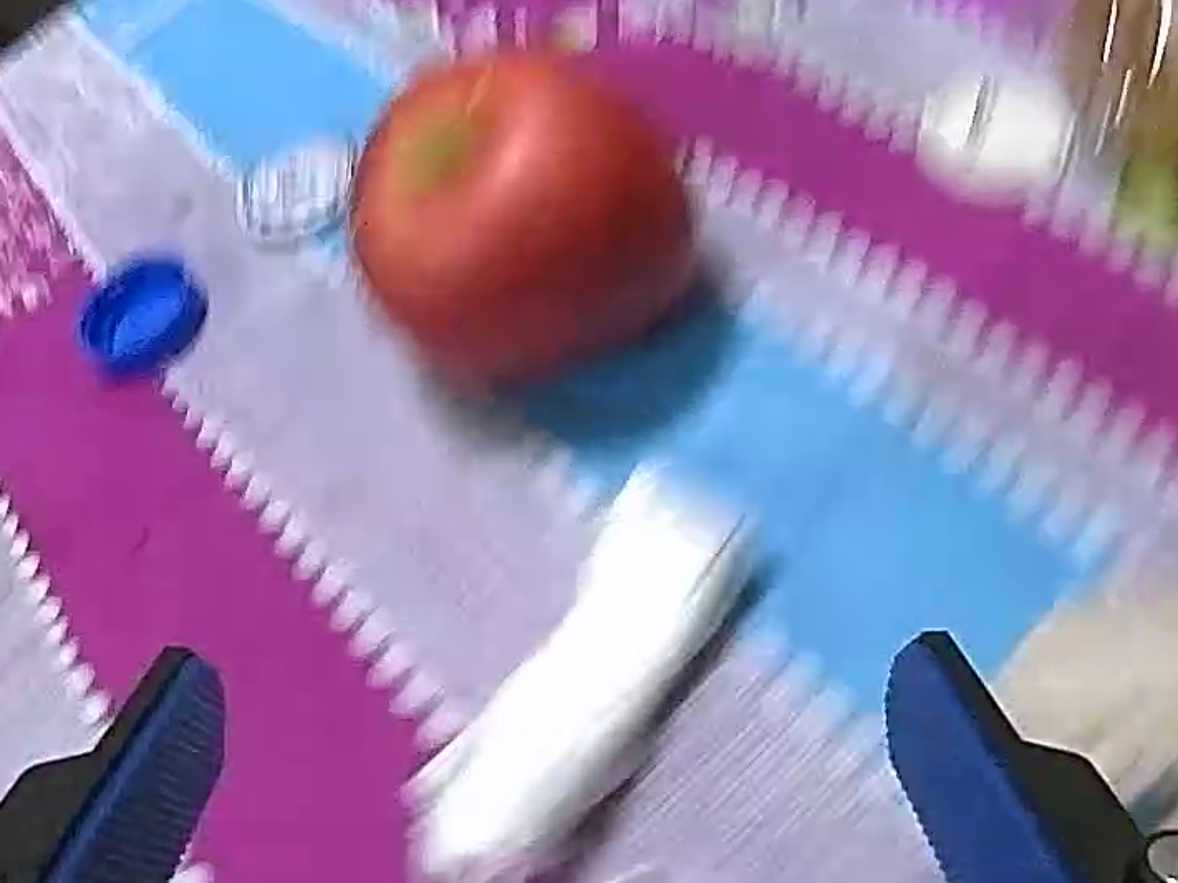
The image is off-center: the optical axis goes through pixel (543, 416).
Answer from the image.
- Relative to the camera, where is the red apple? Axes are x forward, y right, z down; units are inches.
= (8.0, -0.3, -1.5)
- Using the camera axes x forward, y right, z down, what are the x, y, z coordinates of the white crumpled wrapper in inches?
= (7.1, 0.3, 2.0)
